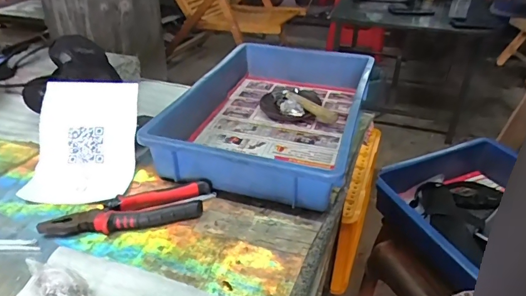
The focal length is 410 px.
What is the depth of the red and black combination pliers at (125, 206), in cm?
54.5
